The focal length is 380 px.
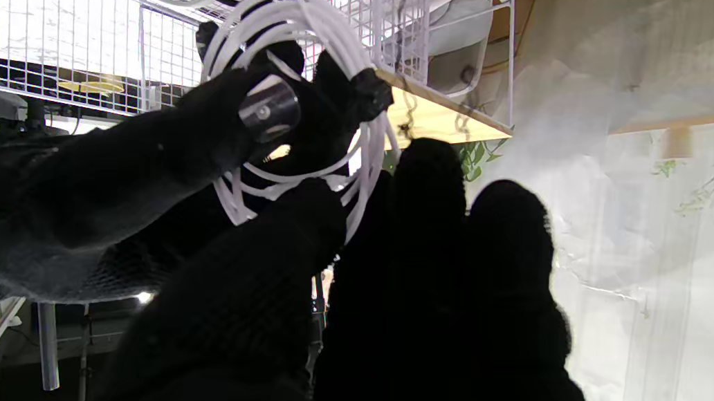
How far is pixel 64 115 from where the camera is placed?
3.869ft

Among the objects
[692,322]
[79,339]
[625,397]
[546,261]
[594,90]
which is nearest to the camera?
[546,261]

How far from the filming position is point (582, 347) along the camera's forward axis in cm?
50.5

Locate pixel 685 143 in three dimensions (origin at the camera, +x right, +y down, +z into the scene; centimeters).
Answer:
(39.3, -6.8, 45.7)

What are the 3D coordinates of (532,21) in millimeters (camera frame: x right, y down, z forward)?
(314, -319, 698)

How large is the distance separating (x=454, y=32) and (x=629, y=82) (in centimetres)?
39.8

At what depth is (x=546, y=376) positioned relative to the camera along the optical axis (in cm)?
8.1

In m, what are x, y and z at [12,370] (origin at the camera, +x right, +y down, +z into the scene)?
(-4.056, 2.003, 4.225)

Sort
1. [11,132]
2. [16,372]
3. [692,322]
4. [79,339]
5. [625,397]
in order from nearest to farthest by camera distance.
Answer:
[692,322] → [625,397] → [11,132] → [16,372] → [79,339]

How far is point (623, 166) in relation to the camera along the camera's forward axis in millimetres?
508

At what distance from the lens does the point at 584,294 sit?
51.7cm

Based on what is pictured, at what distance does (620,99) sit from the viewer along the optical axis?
53.0 centimetres

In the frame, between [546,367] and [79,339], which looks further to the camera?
[79,339]

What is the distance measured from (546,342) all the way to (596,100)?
0.590 meters

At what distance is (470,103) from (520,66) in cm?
11.6

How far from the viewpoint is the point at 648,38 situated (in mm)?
521

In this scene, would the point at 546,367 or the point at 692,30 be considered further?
the point at 692,30

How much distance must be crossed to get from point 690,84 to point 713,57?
0.115ft

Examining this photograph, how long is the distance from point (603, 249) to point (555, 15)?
1.331ft

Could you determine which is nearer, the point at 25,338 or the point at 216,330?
the point at 216,330

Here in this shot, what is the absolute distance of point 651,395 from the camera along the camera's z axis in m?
0.432

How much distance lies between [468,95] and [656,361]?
0.550m

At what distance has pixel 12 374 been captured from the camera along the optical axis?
13.788 ft
